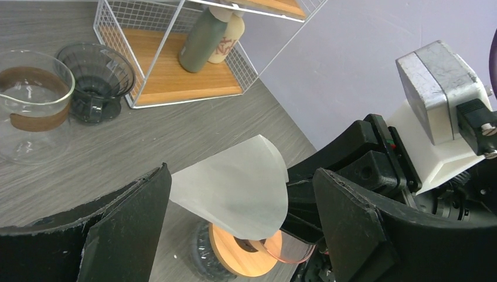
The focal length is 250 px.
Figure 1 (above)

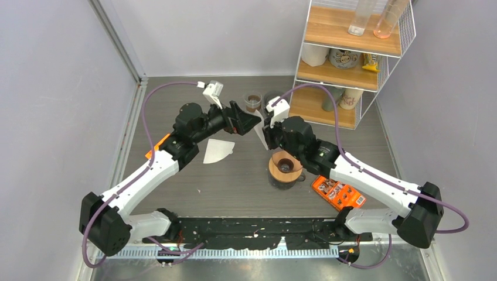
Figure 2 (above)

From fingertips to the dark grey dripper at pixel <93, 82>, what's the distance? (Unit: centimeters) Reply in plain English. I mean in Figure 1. Looks like 38.9 cm.
